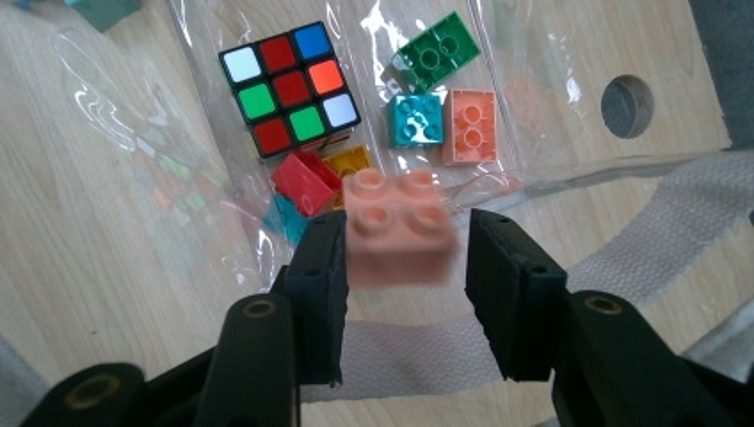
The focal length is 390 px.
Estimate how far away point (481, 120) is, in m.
0.259
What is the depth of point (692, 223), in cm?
10.2
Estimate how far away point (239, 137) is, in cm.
24.5
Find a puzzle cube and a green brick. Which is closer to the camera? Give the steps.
Puzzle cube: at (290, 86), depth: about 19.5 cm
Green brick: at (436, 52), depth: about 24.6 cm
Depths: 19.5 < 24.6
Closer: puzzle cube
